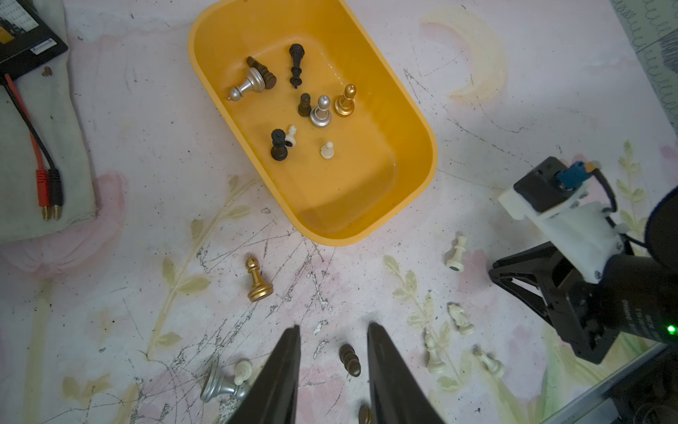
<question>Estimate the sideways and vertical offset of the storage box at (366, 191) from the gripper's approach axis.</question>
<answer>Right 3.8cm, then down 2.5cm</answer>
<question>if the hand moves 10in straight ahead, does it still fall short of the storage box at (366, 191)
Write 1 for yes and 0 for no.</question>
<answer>0</answer>
